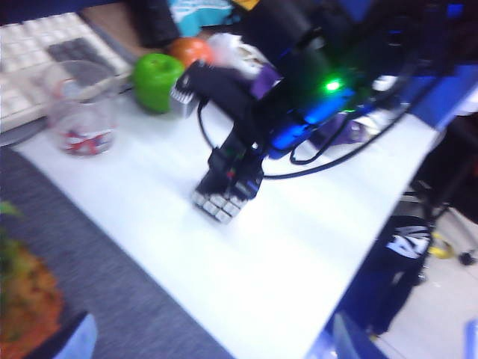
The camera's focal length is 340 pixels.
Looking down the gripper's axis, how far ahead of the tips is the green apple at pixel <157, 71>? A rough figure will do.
42 cm
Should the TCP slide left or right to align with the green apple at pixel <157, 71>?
Left
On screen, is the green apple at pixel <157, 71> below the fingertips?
No
